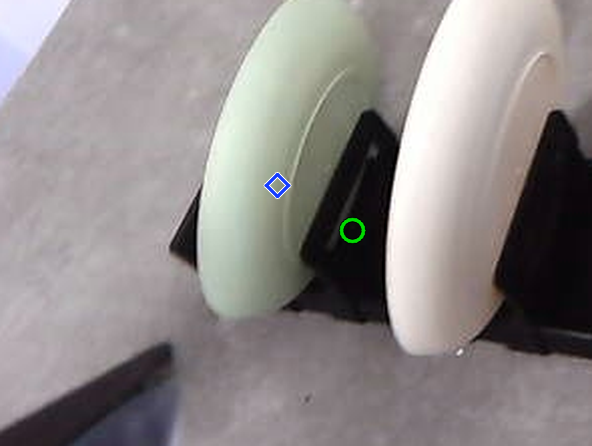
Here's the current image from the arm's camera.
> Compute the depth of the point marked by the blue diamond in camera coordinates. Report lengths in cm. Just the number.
46.8
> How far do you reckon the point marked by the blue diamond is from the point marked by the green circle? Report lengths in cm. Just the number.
9.4
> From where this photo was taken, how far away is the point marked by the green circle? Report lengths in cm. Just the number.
54.8
